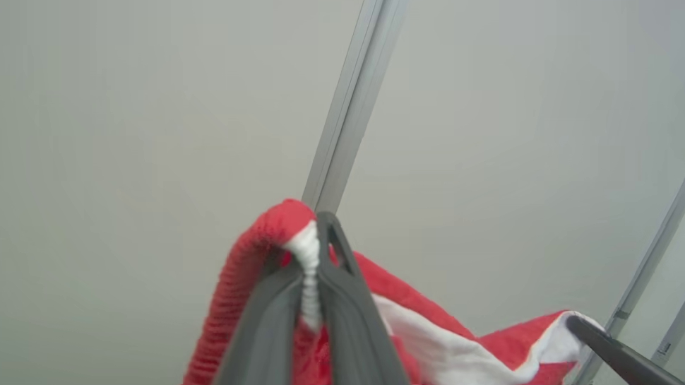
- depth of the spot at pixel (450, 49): 538 mm.
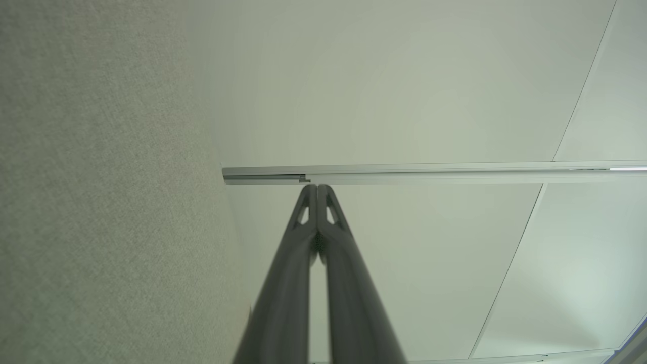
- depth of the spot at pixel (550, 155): 727 mm.
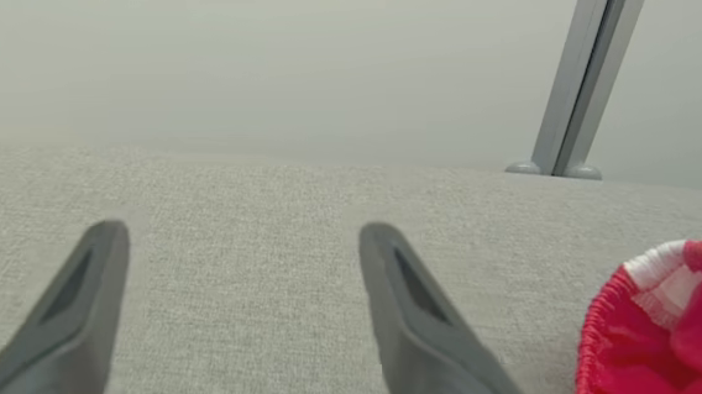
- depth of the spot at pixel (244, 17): 659 mm.
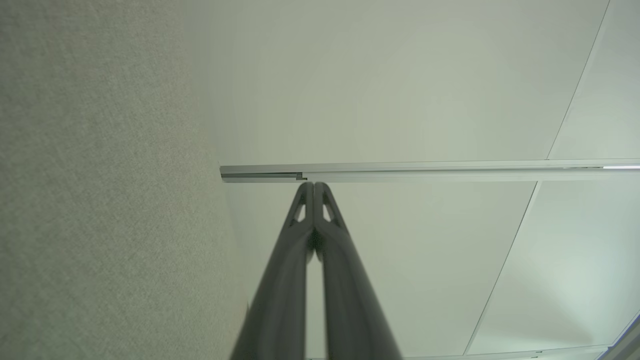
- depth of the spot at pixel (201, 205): 339 mm.
